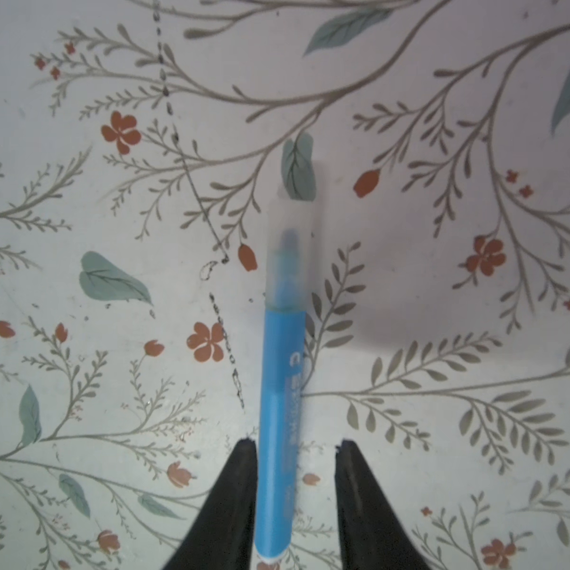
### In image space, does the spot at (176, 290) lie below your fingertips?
No.

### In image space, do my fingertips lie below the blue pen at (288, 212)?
Yes.

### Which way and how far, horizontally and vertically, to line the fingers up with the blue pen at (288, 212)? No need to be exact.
Left: 1 mm and up: 55 mm.

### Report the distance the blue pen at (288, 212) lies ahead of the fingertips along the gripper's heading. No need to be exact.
52 mm.

